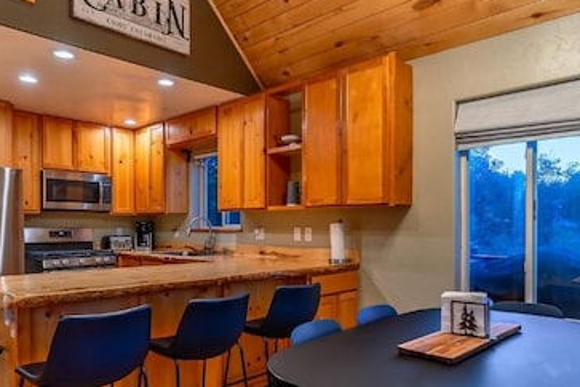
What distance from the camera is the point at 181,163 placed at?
210 inches

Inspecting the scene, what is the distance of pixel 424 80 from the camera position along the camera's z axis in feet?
11.3

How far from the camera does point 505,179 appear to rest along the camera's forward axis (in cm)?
312

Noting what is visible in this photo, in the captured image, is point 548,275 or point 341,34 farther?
point 341,34

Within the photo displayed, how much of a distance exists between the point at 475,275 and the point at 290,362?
2187 millimetres

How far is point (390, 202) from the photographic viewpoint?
3271 mm

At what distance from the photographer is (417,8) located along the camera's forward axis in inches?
123

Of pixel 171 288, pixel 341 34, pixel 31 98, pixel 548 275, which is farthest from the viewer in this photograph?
pixel 31 98

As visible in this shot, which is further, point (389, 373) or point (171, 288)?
point (171, 288)

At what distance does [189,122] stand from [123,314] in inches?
127

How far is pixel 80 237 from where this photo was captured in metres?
5.25

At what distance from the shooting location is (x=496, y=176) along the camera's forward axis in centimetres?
317

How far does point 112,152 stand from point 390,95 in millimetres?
3451

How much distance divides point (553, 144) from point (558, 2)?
83 cm

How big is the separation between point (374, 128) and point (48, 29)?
2232 mm

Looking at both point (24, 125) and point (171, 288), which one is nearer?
point (171, 288)

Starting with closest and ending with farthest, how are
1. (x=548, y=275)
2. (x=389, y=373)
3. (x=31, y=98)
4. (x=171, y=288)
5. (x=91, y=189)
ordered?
(x=389, y=373) < (x=171, y=288) < (x=548, y=275) < (x=31, y=98) < (x=91, y=189)

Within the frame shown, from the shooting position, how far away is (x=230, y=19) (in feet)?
12.9

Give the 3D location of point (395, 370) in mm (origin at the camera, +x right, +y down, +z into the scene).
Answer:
(327, 549, 1366)

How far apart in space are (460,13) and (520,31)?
390 mm

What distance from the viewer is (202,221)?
5187 millimetres

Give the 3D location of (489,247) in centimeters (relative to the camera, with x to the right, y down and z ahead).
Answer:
(140, 38, 316)

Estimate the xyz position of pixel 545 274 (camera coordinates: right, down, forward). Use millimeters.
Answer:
(1673, 534, 2918)
